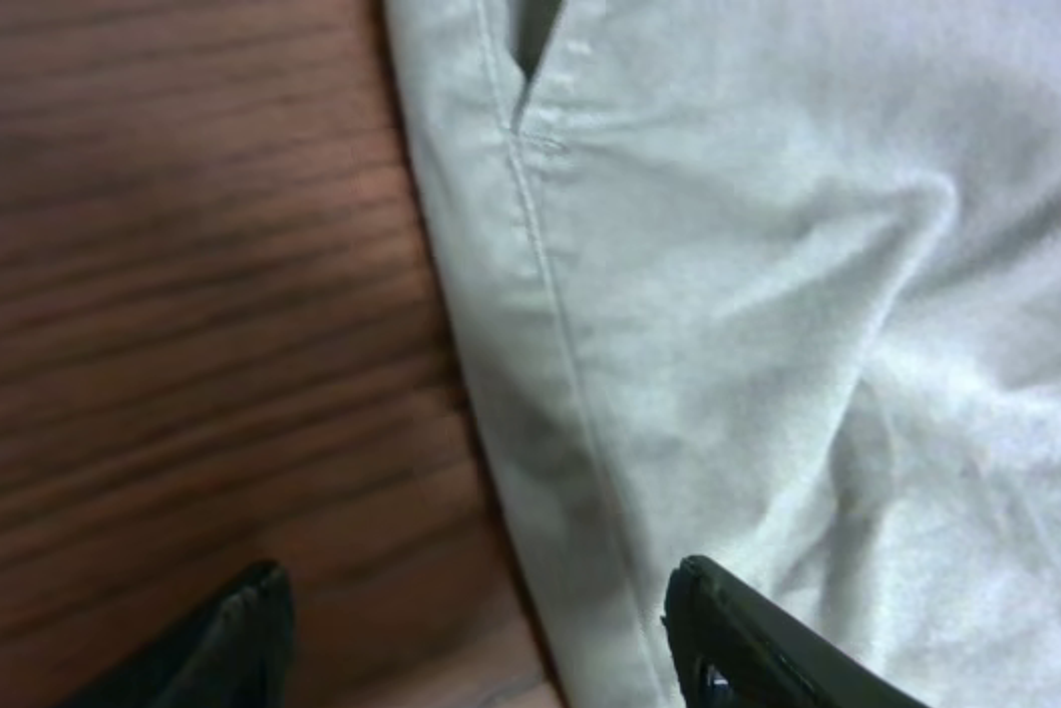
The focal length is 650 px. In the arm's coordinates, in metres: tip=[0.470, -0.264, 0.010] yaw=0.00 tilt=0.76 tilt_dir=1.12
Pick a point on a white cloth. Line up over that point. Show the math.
White cloth: at (773, 217)
Going straight down, the gripper lands at: (442, 581)
Offset right in the image: about 0.073 m
Offset up in the image: about 0.074 m
Image right, in the arm's axes = (cos(yaw), sin(yaw)) = (cos(0.00), sin(0.00)) = (1.000, 0.000)
Image up, in the arm's axes = (-sin(yaw), cos(yaw)) = (0.000, 1.000)
Move = offset right * image right + offset up * image up = 0.073 * (1.000, 0.000) + 0.074 * (0.000, 1.000) = (0.073, 0.074) m
Goal = tip + move = (0.470, -0.264) + (0.073, 0.074) = (0.543, -0.190) m
Length of the move = sqrt(0.073^2 + 0.074^2) = 0.104 m
Lined up already (within 0.02 m)? 0.104 >= 0.02, so no
